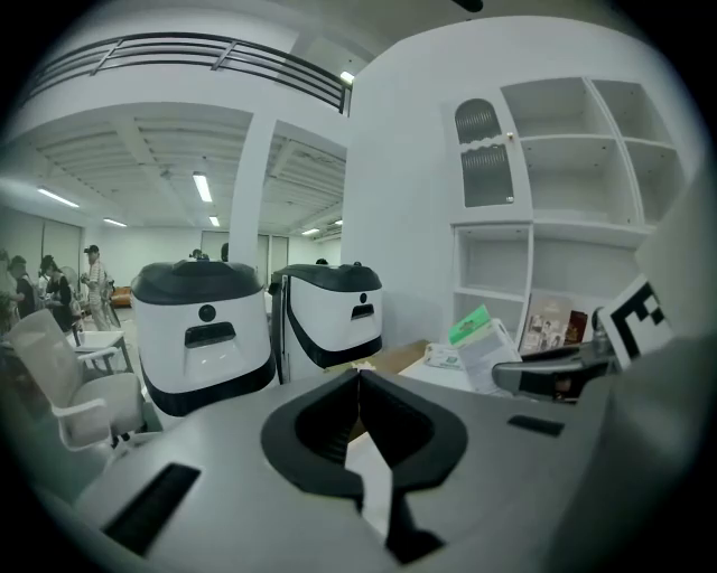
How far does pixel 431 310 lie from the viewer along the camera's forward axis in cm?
98.3

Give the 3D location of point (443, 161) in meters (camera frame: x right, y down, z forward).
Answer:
(0.532, -0.778, 0.844)

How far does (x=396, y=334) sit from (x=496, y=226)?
0.94 meters

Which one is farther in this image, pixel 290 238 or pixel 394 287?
pixel 290 238

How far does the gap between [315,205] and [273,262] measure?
1918 millimetres

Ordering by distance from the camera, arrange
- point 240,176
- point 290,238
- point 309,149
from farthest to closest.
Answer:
point 290,238
point 309,149
point 240,176

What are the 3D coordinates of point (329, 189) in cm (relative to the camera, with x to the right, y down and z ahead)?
(-56.9, -201.7, 320.5)

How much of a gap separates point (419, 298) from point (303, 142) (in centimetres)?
201.8

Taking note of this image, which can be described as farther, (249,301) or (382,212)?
(382,212)

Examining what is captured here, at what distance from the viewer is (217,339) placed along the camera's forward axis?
0.48m

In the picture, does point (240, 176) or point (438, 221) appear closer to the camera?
point (438, 221)

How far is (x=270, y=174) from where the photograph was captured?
2.27 meters

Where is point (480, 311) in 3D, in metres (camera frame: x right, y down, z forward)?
(0.155, 0.032, 0.186)

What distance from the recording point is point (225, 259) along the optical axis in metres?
1.75

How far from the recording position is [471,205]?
54.5 cm

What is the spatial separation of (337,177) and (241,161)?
2.02 meters

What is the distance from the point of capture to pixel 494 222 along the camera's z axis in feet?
1.60

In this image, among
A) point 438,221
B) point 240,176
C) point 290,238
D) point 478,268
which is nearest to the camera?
point 478,268

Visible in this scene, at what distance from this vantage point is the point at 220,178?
233.6cm

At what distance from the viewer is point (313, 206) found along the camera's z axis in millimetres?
4007

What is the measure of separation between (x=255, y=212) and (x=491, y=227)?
5.016 ft

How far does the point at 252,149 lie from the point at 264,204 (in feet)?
11.04

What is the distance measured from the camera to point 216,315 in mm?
466
